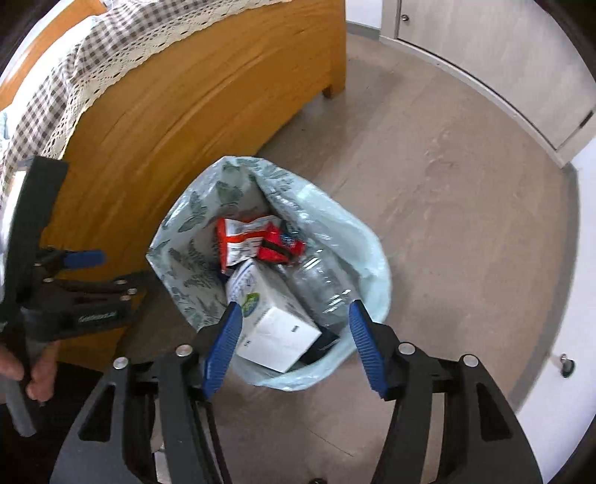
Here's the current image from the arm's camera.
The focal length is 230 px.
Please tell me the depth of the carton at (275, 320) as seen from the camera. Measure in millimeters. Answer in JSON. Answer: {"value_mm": 230}
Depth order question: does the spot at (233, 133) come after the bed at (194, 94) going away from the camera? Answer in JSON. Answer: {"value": true}
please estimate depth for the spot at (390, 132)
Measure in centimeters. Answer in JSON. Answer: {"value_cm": 50.0}
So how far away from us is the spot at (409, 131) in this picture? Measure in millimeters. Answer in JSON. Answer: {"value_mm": 494}
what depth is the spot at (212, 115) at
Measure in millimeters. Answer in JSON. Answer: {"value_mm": 305}
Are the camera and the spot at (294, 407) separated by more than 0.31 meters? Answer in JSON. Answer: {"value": true}
